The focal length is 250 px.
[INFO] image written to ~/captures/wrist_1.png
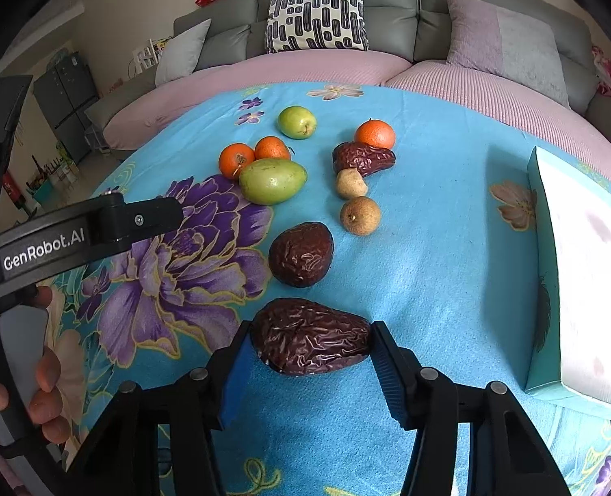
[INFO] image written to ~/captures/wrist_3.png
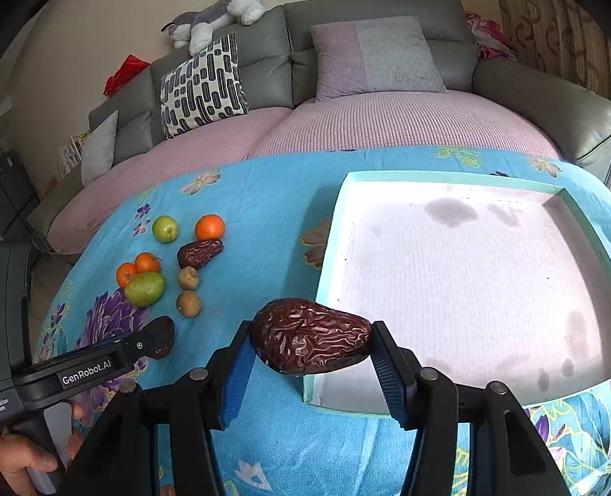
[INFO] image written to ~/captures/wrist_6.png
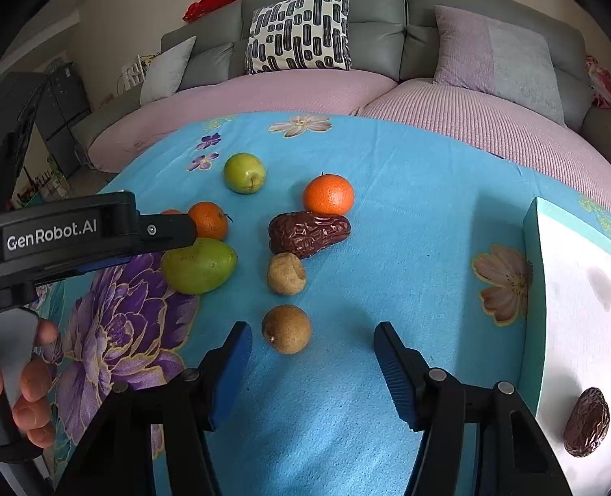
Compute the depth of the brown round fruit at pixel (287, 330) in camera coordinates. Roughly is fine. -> ~11 centimetres
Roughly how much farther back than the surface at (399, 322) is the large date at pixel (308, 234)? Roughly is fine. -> ~3 centimetres
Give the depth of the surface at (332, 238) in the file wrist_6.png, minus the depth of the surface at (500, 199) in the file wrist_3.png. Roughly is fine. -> -6 centimetres
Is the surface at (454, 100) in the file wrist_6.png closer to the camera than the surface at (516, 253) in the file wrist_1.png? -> No
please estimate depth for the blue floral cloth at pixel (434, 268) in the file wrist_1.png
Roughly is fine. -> ~13 centimetres
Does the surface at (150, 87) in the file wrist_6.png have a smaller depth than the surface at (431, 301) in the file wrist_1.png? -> No
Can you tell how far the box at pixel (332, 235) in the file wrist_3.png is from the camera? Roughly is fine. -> ~20 centimetres
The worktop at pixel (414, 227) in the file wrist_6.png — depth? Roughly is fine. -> ~17 centimetres
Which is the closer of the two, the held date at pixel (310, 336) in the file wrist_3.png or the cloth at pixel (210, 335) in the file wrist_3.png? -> The held date
